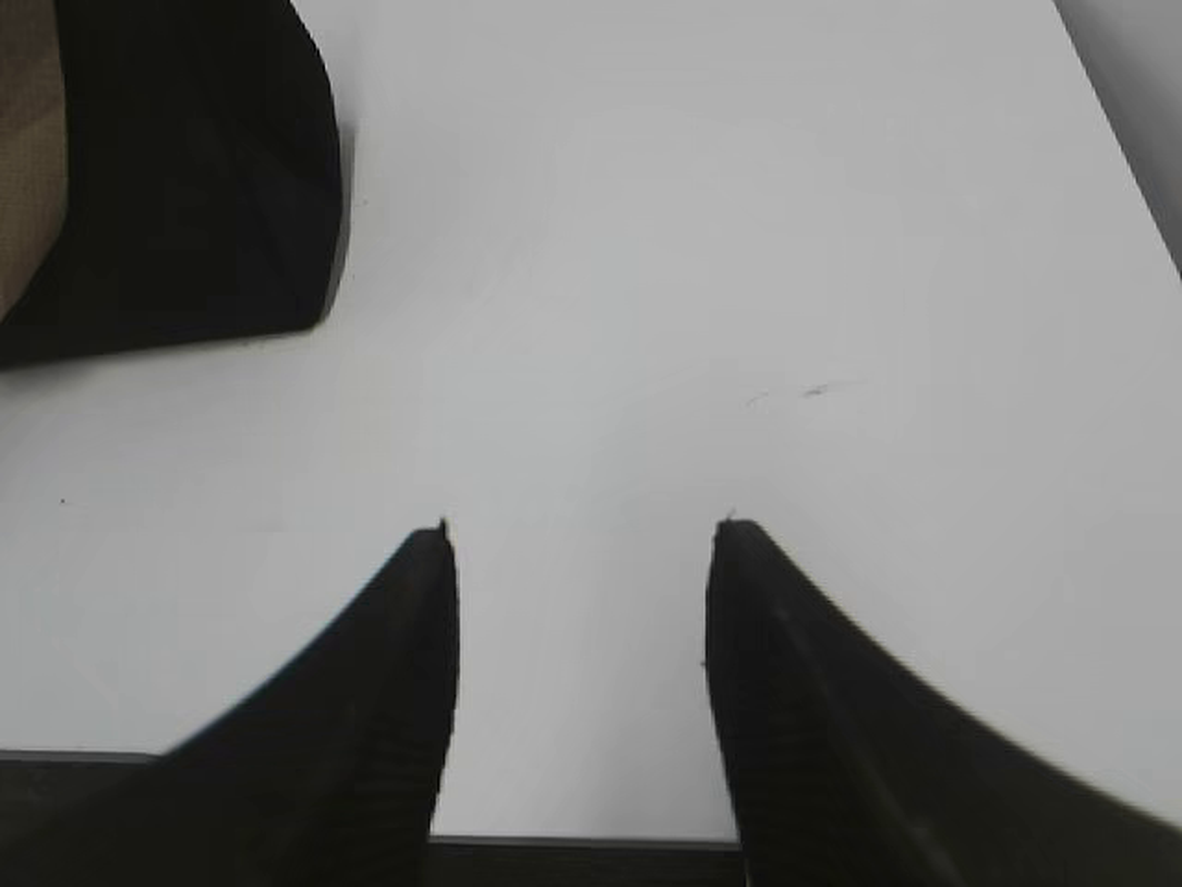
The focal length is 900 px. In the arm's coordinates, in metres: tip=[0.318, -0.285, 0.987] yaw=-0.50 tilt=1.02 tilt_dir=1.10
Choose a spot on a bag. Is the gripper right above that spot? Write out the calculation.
Bag: pixel (187, 167)
Where the gripper would land: (610, 846)
Offset right in the picture ≈ -0.151 m
Offset up in the picture ≈ 0.225 m
Picture right, in the arm's axes = (cos(yaw), sin(yaw)) = (cos(-0.50), sin(-0.50)) = (0.878, -0.479)
Picture up, in the arm's axes = (-sin(yaw), cos(yaw)) = (0.479, 0.878)
Move = offset right × picture right + offset up × picture up = -0.151 × (0.878, -0.479) + 0.225 × (0.479, 0.878) = (-0.025, 0.270) m
Goal = tip + move = (0.318, -0.285) + (-0.025, 0.270) = (0.293, -0.015) m
Length of the move = √((-0.025)² + 0.270²) = 0.271 m
Lined up (within 0.02 m)? 0.271 ≥ 0.02, so no
